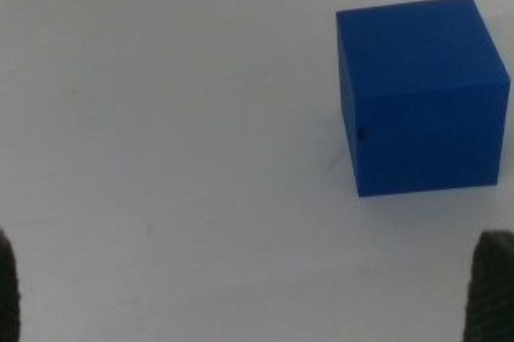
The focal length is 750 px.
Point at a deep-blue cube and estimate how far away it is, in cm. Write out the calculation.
Location: (423, 71)
Edge pixels: (417, 2), (434, 188)
Apparent size = √((434 - 417)² + (188 - 2)²) = 187 px
Physical size ≈ 6.8 cm
Distance from the camera = focal length · physical size / apparent size = 750 · 6.8 / 187 = 27.3 cm
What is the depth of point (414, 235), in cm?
26.3
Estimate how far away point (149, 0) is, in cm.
40.5
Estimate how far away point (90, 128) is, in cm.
33.3
